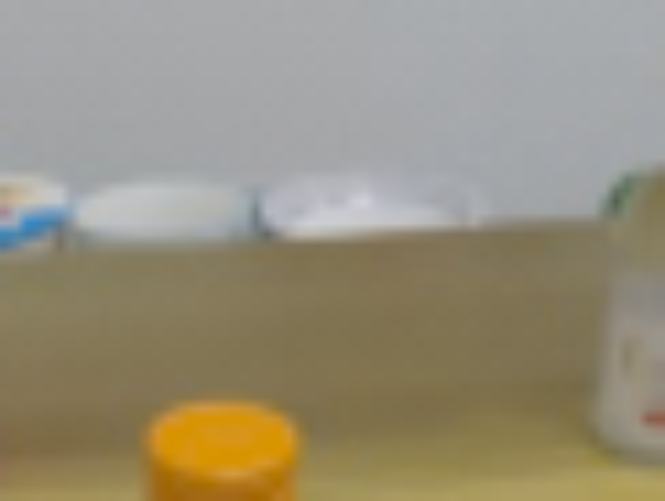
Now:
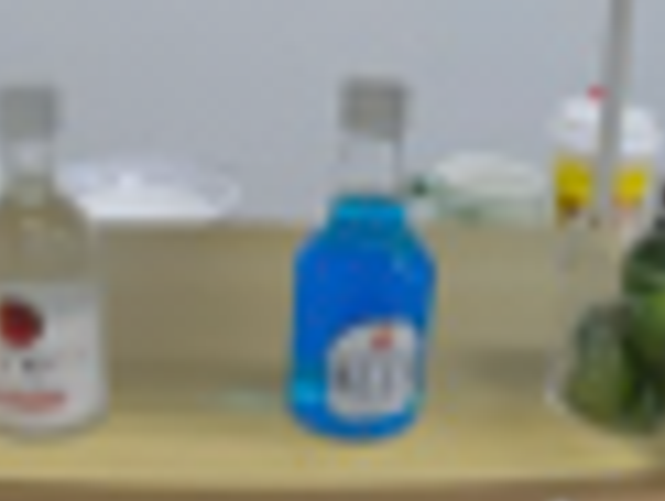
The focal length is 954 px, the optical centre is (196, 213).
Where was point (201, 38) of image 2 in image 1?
[272, 58]
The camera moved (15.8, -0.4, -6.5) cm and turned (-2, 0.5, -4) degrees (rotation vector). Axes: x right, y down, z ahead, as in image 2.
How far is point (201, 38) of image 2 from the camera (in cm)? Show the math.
Match in image 1: (272, 58)
Lens distortion: small
Corrected for the turn = (272, 58) rotated by (2, -0.5, 4) degrees = (276, 29)
Parallax in x = 276 − 201 = 75 px
Pixels from centre = 276 − 196 = 80 px
Depth = (focal length × move right − pixels from centre × move ahead) / parallax = (954 × 15.8 − 80 × (-6.5)) / 75 = (15073.2 − (-520)) / 75 = 15593.2 / 75 = 207.9 cm
